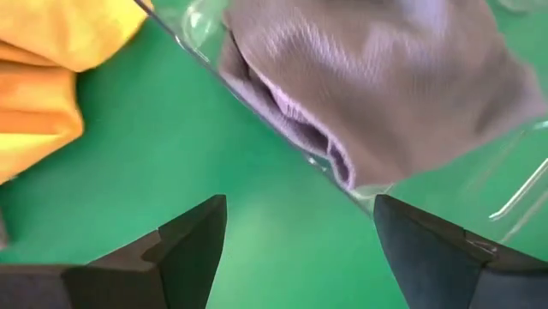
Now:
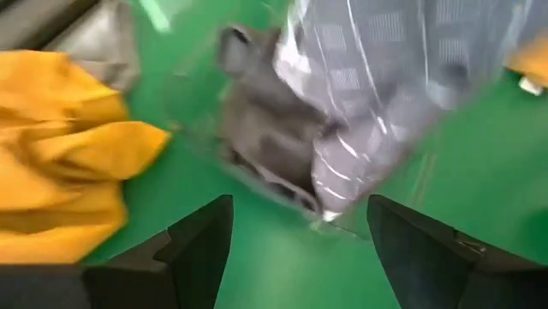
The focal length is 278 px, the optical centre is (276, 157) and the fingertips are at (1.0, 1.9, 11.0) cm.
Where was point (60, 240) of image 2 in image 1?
out of view
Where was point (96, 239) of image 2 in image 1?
[40, 152]
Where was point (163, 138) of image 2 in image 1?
[142, 18]
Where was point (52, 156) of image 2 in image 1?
out of view
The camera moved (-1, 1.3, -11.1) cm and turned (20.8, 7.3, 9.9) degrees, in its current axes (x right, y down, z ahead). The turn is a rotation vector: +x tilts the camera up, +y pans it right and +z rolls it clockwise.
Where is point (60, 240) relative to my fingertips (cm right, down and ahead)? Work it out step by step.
Match in image 1: out of view, so can't triangulate
Estimated depth ≈ 24.8 cm
Right of the camera ≈ -19.5 cm
Down from the camera ≈ 7.5 cm
Offset = (right, down, depth) − fingertips = (-19.5, 7.5, 24.8) − (1.0, 1.9, 11.0) = (-20.5, 5.6, 13.8) cm
Would the fingertips close on that exact spot? no
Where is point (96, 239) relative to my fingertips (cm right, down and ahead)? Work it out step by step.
Match in image 1: (40, 152)
Lens distortion: small
With the camera's turn undone = (40, 152) rotated by (-20.8, -7.3, -9.9) degrees = (-45, 320)
Shift in x = -45 − 96 = -141 px
Pixels from centre = -45 − 276 = -321 px
Depth = (focal length × move right − pixels from centre × move ahead) ÷ shift = (278 × (-1) − (-321) × (-11.1)) ÷ (-141) = (-278 − 3563.1) ÷ (-141) = -3841.1 ÷ (-141) = 27.2 cm
Right of the camera ≈ -17.8 cm
Down from the camera ≈ 8.1 cm
Offset = (right, down, depth) − fingertips = (-17.8, 8.1, 27.2) − (1.0, 1.9, 11.0) = (-18.8, 6.2, 16.2) cm
Would the fingertips close on that exact spot? no
